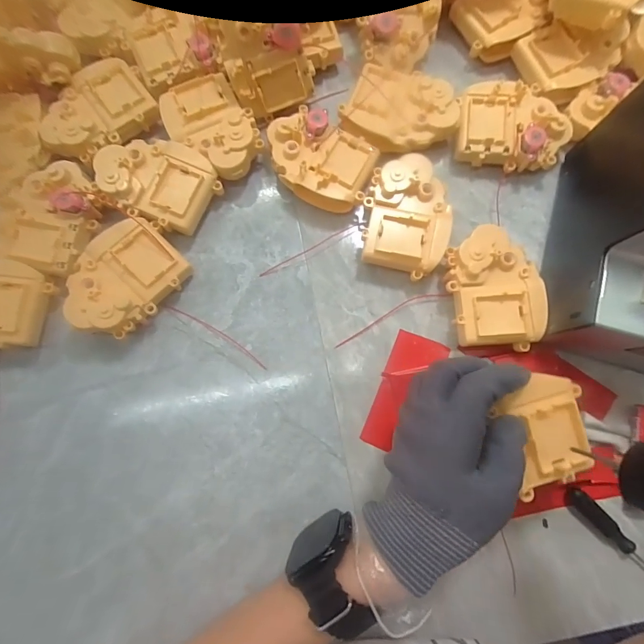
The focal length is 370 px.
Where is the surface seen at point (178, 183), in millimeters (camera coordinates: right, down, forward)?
(-125, -121, 324)

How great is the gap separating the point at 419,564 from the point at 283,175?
11.91 inches

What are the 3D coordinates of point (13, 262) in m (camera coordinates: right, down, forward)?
(-0.251, -0.049, 0.302)

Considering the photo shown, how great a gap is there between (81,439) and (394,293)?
0.963 feet

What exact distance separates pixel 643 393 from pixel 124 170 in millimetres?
478

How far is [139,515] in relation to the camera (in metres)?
0.298

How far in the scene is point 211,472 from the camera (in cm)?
30.4

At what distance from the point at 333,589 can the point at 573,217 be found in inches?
14.10

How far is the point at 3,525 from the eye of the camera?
29.4 cm

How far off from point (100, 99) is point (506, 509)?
17.72 inches

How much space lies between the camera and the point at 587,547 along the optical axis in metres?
0.296

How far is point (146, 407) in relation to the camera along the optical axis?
1.038 ft

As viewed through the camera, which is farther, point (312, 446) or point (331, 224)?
point (331, 224)

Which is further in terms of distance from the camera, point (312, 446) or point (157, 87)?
point (157, 87)

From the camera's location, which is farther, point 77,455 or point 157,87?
point 157,87

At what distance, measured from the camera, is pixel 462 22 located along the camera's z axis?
0.361 m

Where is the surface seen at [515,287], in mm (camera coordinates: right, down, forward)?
(158, -28, 303)

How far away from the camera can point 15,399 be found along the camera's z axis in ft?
1.021

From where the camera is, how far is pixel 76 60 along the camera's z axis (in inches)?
13.00

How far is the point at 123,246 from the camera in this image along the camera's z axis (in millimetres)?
308

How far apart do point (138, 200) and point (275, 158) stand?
12.5cm
